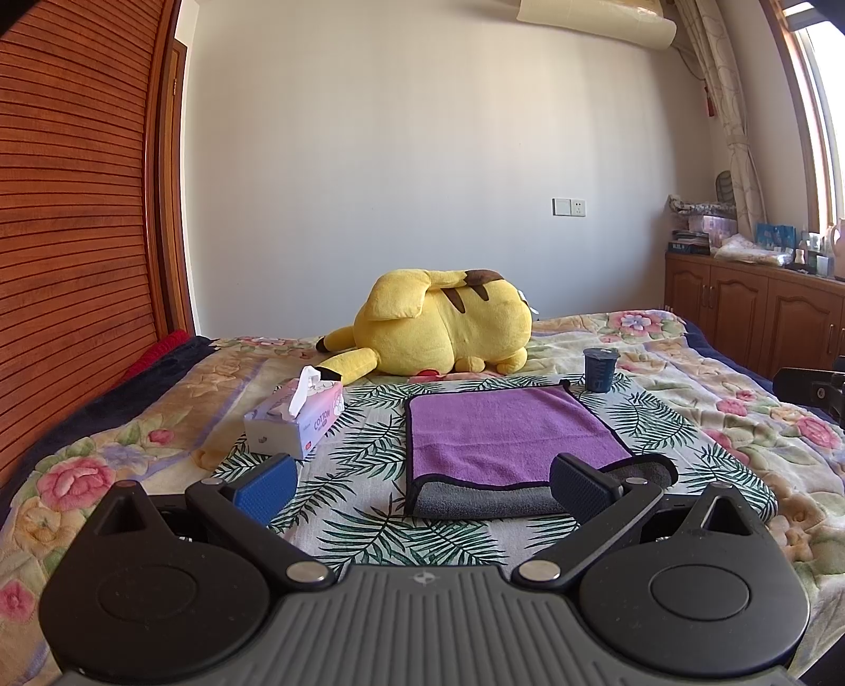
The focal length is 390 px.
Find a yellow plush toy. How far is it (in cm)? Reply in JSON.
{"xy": [421, 320], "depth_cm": 74.7}
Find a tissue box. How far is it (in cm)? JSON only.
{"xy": [271, 434], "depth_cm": 44.5}
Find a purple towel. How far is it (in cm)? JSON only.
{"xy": [482, 451], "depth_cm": 45.2}
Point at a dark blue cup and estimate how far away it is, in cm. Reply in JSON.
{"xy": [600, 360], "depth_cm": 59.3}
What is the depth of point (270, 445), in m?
0.451
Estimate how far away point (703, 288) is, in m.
1.402
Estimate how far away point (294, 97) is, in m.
1.400
